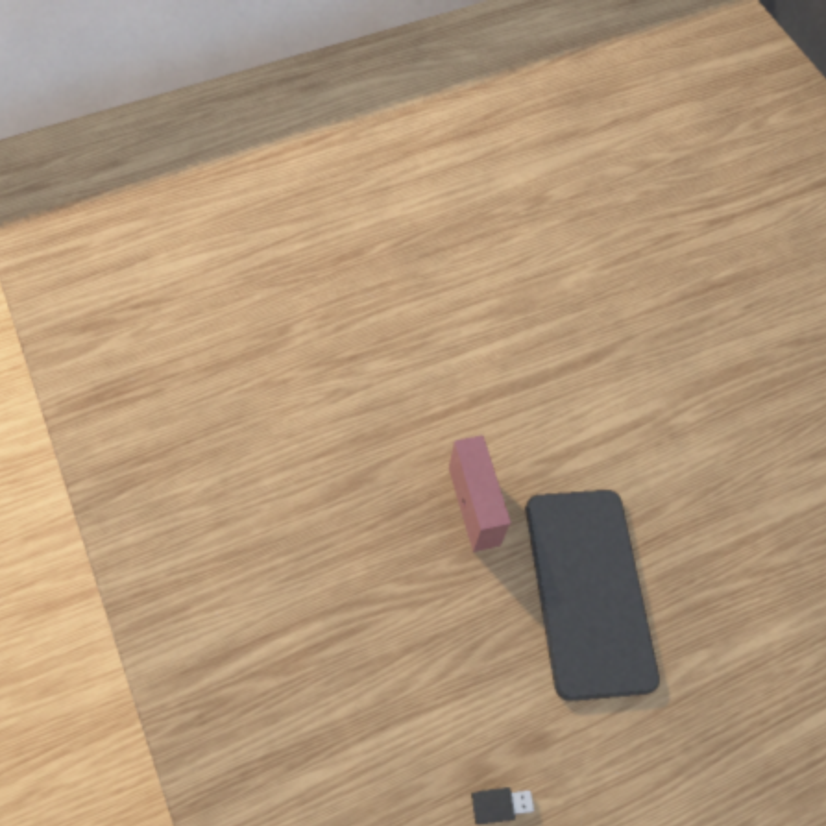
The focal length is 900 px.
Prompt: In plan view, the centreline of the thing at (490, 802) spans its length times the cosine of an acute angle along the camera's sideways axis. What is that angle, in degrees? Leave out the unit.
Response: 7

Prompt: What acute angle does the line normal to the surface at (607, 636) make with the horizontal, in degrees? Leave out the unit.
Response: 90

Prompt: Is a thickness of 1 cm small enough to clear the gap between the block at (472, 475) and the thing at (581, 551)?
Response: Yep

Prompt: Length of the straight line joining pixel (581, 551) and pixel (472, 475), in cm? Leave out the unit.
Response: 9

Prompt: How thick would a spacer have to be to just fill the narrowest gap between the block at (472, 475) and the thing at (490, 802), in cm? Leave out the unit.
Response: 15

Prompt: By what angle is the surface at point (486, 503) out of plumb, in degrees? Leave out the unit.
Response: 90

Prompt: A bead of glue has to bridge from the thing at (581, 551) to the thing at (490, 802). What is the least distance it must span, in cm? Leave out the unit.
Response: 6

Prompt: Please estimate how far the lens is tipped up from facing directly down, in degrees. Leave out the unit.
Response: 28

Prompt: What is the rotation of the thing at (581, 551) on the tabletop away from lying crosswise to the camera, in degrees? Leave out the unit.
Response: 84

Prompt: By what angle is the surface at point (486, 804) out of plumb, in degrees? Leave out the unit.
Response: 89

